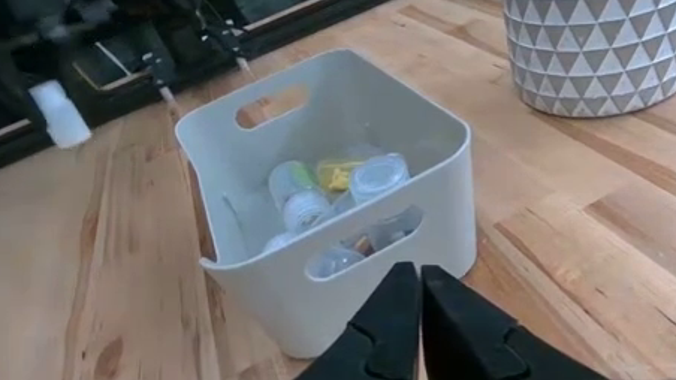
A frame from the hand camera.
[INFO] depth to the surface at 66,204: 51.8cm
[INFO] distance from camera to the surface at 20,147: 67.1cm
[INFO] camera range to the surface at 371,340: 6.9cm
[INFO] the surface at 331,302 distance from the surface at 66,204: 39.3cm
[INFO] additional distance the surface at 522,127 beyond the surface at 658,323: 15.7cm
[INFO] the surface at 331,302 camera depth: 23.9cm
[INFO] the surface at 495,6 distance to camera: 58.7cm
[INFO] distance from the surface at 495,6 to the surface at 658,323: 47.8cm
